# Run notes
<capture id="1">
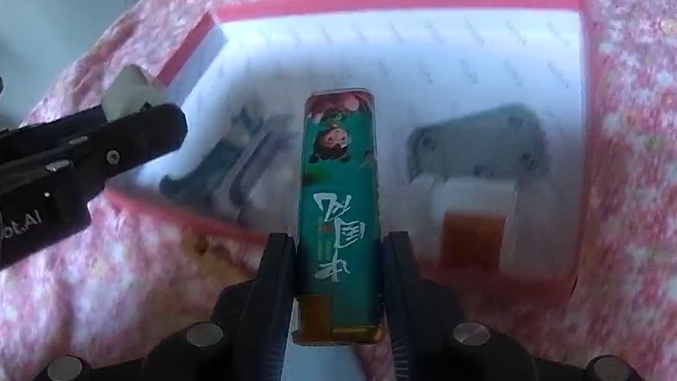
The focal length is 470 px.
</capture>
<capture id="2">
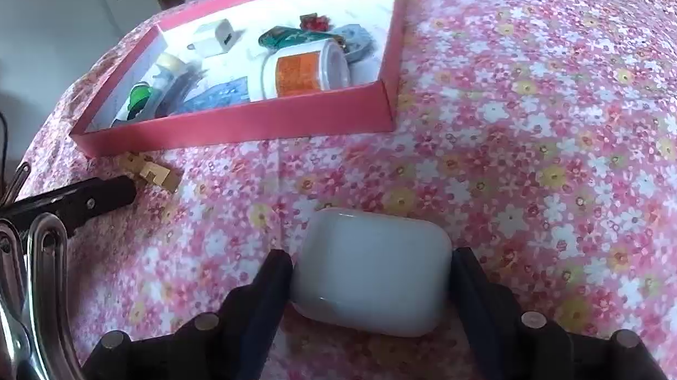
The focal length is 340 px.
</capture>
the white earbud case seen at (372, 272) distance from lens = 10.6 cm
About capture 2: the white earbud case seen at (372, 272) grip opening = 5.2 cm
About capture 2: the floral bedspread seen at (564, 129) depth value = 14.6 cm
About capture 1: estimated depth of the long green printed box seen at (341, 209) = 12.5 cm
